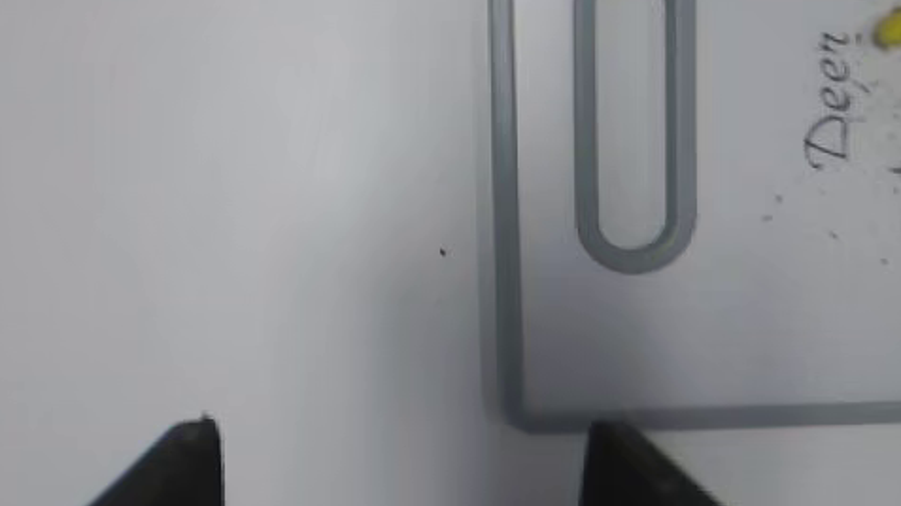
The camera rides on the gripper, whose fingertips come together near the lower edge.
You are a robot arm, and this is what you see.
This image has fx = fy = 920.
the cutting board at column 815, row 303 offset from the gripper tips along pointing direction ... 19.1 centimeters
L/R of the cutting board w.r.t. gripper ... right
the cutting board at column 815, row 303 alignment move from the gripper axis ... 14.4 centimeters to the right, then 5.7 centimeters down
